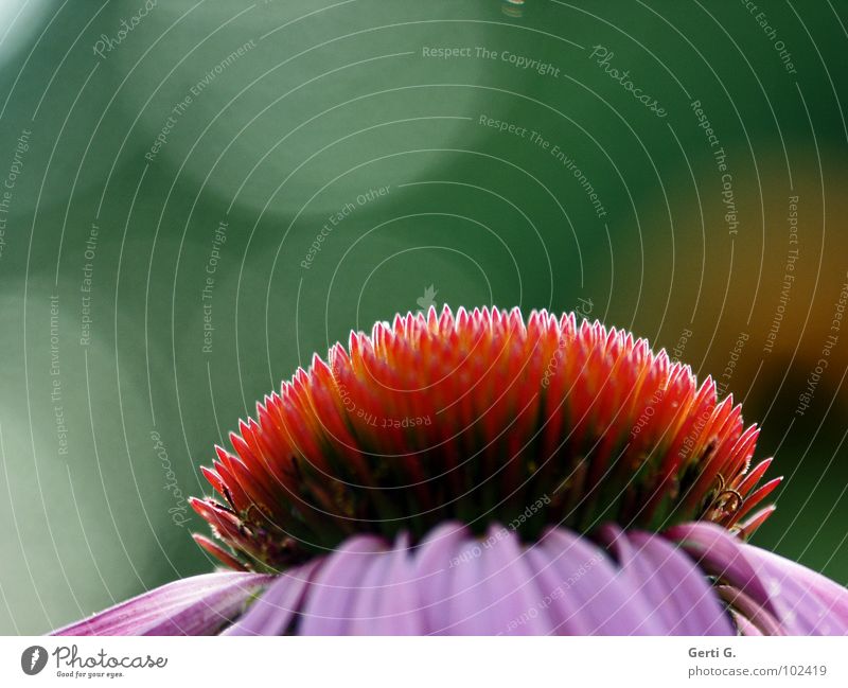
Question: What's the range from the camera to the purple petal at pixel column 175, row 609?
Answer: 7.9 centimeters.

